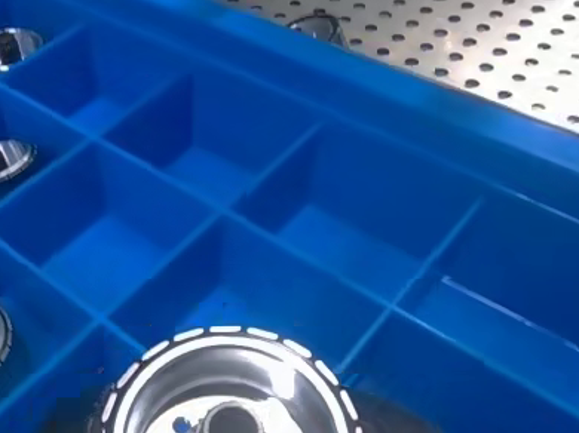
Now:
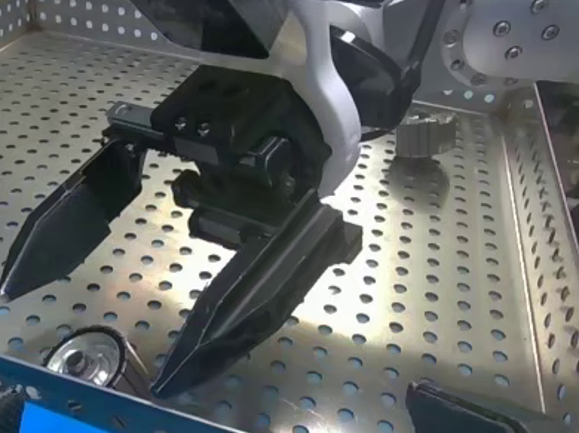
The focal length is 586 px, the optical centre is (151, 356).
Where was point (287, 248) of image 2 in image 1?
out of view
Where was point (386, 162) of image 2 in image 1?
out of view
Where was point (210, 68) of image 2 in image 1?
out of view
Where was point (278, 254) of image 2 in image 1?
out of view
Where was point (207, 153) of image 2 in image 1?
out of view
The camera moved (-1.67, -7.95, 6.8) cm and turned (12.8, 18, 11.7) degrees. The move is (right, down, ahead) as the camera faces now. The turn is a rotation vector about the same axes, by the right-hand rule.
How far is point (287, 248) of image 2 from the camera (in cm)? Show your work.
Same point in image 1: out of view, so can't triangulate
Depth ≈ 17.4 cm
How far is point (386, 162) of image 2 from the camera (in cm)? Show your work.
Same point in image 1: out of view, so can't triangulate
Depth ≈ 38.8 cm
